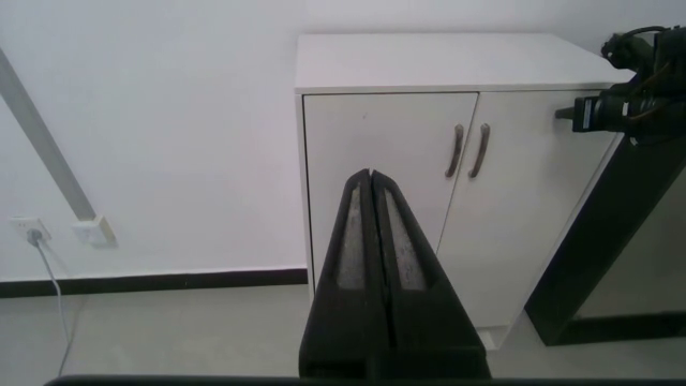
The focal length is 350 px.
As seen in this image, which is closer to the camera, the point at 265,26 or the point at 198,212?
the point at 265,26

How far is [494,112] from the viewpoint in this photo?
17.60 inches

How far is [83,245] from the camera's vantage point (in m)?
0.849

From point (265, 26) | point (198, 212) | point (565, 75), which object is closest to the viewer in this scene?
point (565, 75)

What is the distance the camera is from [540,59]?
499 mm

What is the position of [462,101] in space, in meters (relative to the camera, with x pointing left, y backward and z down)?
(-0.150, -0.434, -0.118)

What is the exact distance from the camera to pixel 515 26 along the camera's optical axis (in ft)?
2.055

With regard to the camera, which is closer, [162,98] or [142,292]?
[162,98]

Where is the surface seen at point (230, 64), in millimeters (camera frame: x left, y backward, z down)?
(195, -623, -233)

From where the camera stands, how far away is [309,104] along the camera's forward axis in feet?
1.346

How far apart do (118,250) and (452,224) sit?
31.35 inches

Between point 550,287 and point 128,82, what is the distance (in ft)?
3.287

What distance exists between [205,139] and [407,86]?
1.499ft

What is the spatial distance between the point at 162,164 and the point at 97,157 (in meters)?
0.124

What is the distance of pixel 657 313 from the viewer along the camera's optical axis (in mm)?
835

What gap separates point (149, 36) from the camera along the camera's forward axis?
1.920ft

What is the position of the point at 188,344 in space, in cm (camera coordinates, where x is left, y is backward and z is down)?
(37.8, -86.8, 36.6)

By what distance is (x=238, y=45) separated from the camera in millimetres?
605

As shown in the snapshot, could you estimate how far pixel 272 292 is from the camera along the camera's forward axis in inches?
38.24

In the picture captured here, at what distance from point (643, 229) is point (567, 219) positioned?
6.42 inches

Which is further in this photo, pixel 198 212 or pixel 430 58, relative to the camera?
pixel 198 212

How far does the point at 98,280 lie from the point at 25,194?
11.14 inches

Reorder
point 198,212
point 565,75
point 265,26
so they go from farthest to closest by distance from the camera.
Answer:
point 198,212, point 265,26, point 565,75
